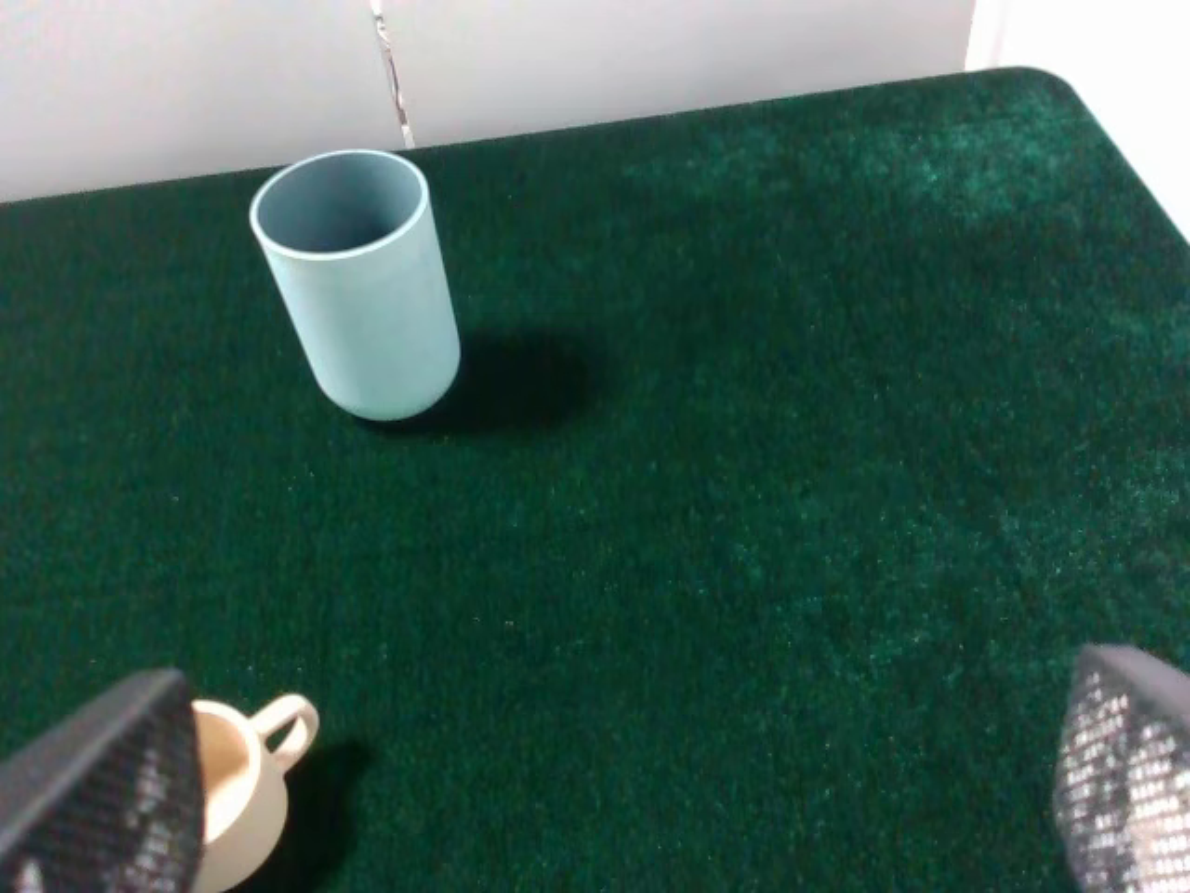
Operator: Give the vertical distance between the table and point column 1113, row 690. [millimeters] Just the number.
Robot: 283
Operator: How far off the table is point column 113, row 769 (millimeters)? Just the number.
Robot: 295
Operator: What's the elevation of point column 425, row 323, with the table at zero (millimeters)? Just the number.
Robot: 50
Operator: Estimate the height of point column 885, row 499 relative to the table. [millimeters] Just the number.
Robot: 0
